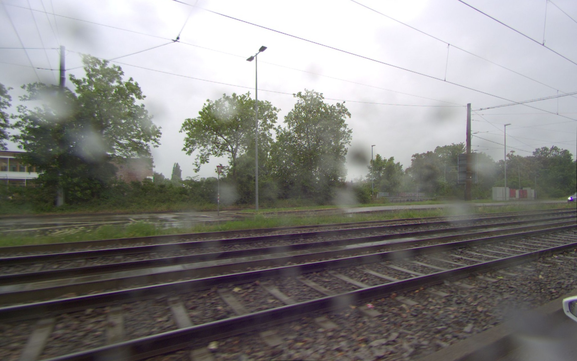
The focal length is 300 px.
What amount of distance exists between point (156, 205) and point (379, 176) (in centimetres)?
3819

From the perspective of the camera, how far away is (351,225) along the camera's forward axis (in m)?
9.96

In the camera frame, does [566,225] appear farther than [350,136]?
No

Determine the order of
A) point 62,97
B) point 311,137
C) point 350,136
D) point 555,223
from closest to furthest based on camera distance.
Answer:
1. point 555,223
2. point 62,97
3. point 350,136
4. point 311,137

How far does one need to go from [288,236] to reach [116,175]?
22999mm

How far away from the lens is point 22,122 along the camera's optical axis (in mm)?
20702

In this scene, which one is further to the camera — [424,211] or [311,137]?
[311,137]

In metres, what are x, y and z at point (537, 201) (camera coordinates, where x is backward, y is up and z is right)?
(-21.12, -1.30, 17.60)

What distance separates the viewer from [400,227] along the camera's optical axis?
35.1 ft

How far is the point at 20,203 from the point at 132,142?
31.5ft

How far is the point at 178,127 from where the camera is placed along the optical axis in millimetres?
27085

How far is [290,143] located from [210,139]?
385 inches

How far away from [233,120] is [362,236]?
23.8 m

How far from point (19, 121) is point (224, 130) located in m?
15.5

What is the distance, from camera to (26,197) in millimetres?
20772

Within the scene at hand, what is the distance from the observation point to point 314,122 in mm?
37584

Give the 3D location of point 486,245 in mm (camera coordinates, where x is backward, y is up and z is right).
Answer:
(-7455, -1530, 4946)

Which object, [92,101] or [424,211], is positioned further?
[92,101]

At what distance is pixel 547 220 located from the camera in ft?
39.6

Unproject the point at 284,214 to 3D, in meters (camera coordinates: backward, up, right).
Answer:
(-11.04, -1.15, -0.24)

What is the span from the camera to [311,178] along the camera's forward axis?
3758cm

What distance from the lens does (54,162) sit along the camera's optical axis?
970 inches

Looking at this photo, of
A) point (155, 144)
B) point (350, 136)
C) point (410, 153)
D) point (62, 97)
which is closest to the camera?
point (62, 97)
